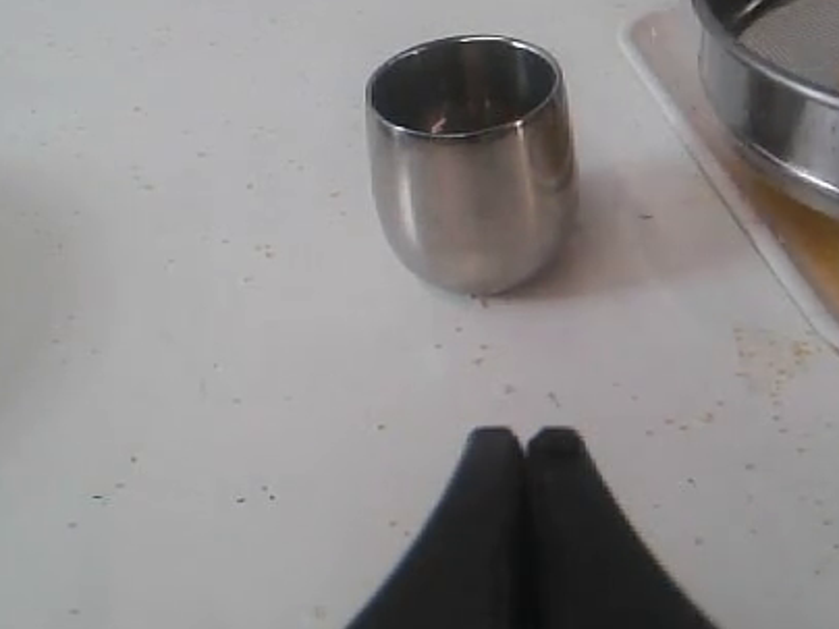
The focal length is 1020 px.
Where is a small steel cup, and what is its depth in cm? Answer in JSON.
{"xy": [474, 171], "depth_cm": 32.3}
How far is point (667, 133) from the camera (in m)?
0.450
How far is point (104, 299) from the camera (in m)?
0.388
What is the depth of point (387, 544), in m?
0.287
